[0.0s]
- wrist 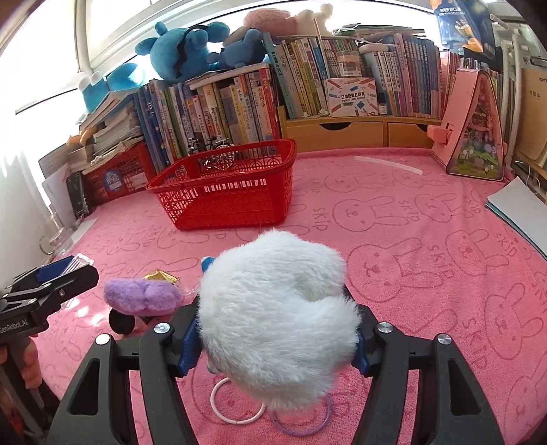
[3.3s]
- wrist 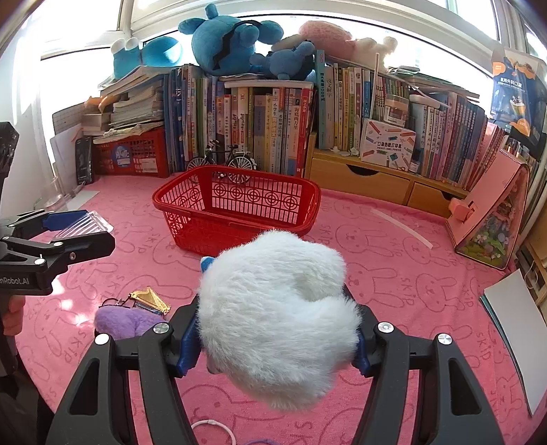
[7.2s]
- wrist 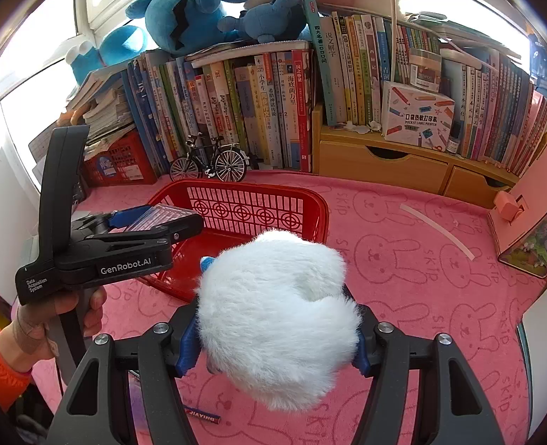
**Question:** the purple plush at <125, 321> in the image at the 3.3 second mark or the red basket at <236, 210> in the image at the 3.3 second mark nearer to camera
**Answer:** purple plush

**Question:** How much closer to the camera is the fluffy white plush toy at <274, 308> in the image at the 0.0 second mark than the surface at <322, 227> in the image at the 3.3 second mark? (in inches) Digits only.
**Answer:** 11.8

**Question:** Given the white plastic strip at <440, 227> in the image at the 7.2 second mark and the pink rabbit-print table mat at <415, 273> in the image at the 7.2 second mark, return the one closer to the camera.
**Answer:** pink rabbit-print table mat

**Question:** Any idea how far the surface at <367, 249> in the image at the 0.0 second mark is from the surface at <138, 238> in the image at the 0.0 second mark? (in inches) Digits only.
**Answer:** 14.2

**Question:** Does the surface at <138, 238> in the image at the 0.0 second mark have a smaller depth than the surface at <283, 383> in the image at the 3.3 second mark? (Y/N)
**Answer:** N

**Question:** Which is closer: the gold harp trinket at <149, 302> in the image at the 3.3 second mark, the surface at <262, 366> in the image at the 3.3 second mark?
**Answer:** surface at <262, 366> in the image at the 3.3 second mark

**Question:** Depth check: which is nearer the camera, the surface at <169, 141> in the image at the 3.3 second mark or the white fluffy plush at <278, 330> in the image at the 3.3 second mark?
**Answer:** white fluffy plush at <278, 330> in the image at the 3.3 second mark

